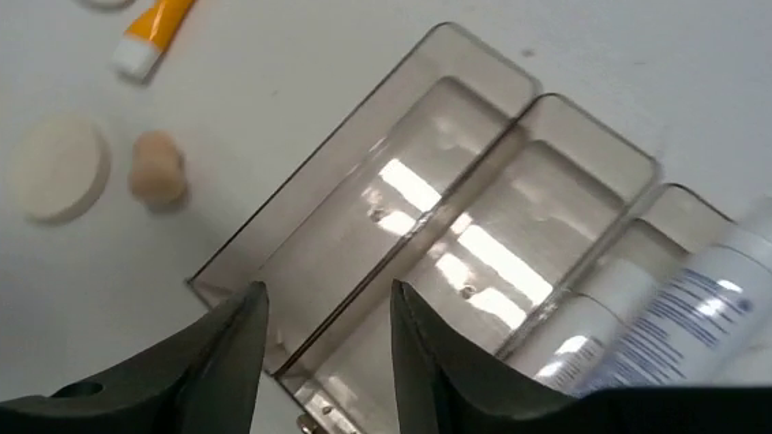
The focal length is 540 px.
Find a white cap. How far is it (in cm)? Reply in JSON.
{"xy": [134, 59], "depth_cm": 42.0}
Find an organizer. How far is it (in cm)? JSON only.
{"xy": [427, 171], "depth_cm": 36.9}
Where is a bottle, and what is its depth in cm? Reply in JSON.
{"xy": [700, 321], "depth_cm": 23.3}
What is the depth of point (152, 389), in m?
0.076
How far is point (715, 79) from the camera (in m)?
0.348
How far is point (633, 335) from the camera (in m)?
0.248
